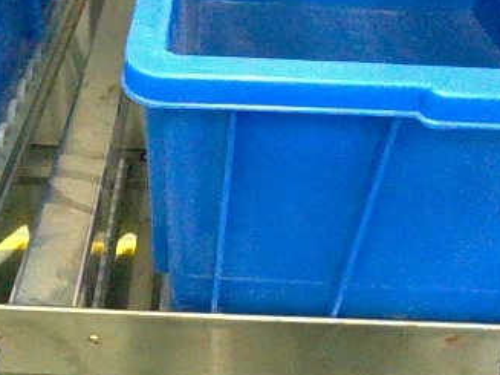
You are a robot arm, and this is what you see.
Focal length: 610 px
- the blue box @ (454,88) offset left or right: Right by 9 centimeters
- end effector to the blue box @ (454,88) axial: 13 centimeters
